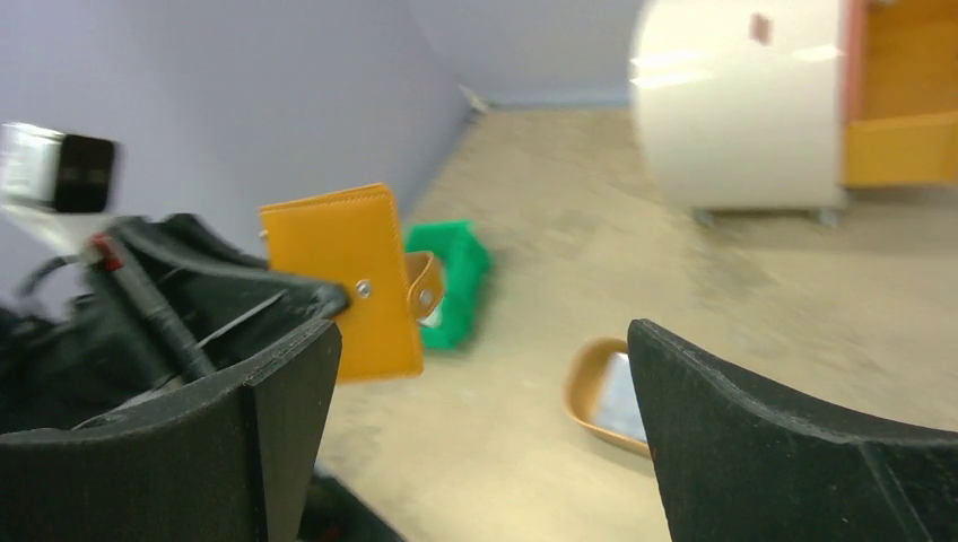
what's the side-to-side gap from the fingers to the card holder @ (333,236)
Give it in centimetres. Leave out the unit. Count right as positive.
-7.9
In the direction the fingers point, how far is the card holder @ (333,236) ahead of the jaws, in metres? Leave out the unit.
0.096
